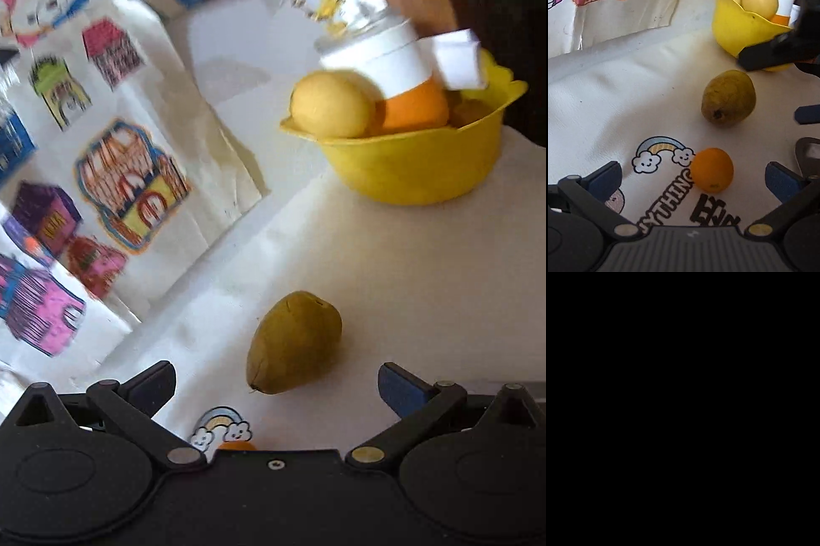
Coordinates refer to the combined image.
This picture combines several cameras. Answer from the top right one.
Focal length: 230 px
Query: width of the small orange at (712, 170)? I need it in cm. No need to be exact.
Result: 3
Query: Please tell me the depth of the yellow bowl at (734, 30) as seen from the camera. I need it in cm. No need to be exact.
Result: 34
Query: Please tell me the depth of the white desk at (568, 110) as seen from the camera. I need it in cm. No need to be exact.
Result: 18
